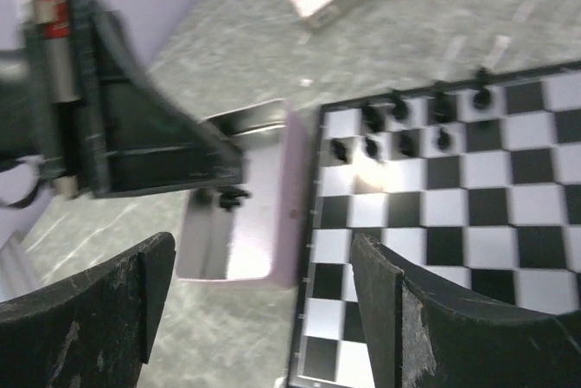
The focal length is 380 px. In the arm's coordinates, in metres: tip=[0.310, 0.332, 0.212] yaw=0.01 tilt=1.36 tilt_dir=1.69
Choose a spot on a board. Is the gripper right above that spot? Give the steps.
Board: at (505, 210)
Where the gripper would land: (378, 314)
Error right in the picture ≈ 0.105 m
Error up in the picture ≈ 0.069 m
Picture right, in the arm's axes = (cos(yaw), sin(yaw)) = (cos(0.01), sin(0.01)) = (1.000, 0.010)
Picture up, in the arm's axes = (-sin(yaw), cos(yaw)) = (-0.010, 1.000)
Move = error right × picture right + error up × picture up = 0.105 × (1.000, 0.010) + 0.069 × (-0.010, 1.000) = (0.104, 0.070) m
Target = tip + move = (0.310, 0.332) + (0.104, 0.070) = (0.414, 0.402) m
Length of the move = √(0.104² + 0.070²) = 0.125 m
Lined up (within 0.02 m)? 0.125 ≥ 0.02, so no
